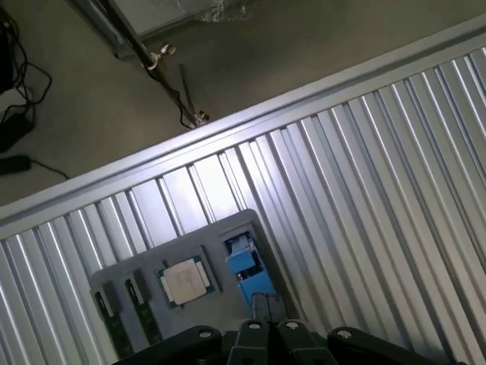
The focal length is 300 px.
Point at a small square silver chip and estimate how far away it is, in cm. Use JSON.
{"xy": [184, 280], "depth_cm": 32.5}
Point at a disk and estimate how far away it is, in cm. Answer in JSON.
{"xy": [243, 265], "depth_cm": 18.7}
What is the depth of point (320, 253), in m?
0.348
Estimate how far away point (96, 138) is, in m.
1.207
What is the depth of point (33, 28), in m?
1.236
